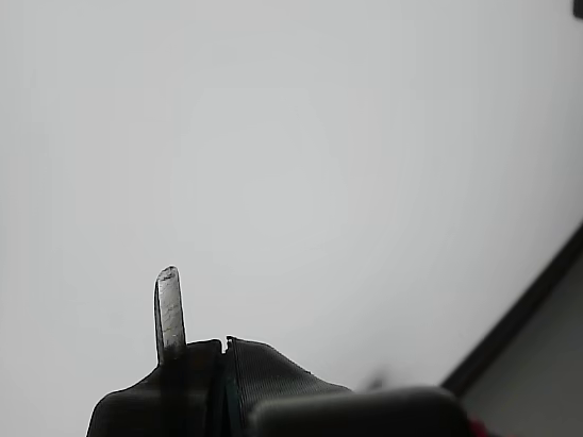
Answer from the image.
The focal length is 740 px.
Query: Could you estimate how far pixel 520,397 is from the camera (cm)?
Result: Somewhere near 67.3 centimetres.
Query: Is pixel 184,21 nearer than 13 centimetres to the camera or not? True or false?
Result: false
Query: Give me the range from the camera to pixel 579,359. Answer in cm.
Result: Pixel 579,359 sits about 68.9 centimetres away.
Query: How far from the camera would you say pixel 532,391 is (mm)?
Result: Around 676 millimetres.
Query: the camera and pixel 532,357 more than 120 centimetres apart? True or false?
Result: false
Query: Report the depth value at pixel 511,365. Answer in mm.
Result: Roughly 696 millimetres from the viewpoint.
